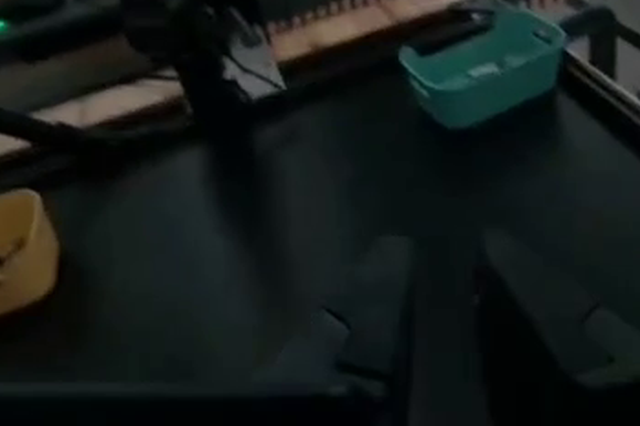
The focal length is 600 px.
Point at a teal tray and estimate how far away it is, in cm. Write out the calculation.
Pixel: (472, 99)
Opposite edges: (416, 95), (563, 35)
Apparent size = √((563 − 416)² + (95 − 35)²) = 159 px
Physical size ≈ 16.1 cm
Depth = focal length × physical size / apparent size = 600 × 16.1 / 159 = 60.8 cm
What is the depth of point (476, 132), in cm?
59.6
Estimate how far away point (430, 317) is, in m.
0.436
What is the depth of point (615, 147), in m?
0.543
